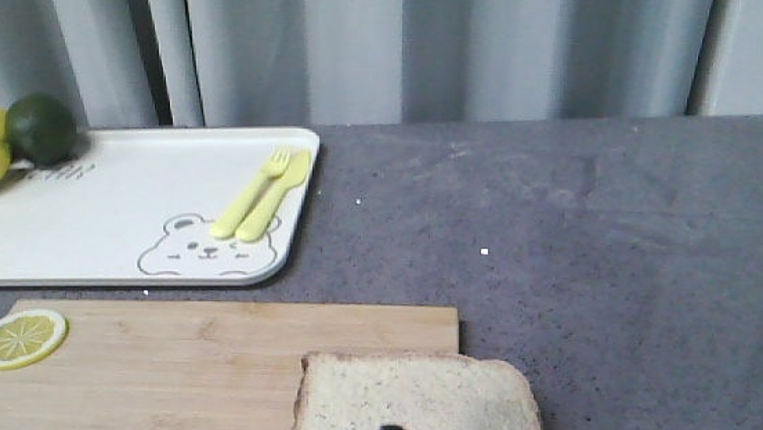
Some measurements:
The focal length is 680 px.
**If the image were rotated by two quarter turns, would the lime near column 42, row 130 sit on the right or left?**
Right.

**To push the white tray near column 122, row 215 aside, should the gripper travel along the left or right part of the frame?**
Left.

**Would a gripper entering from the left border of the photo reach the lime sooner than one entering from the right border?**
Yes.

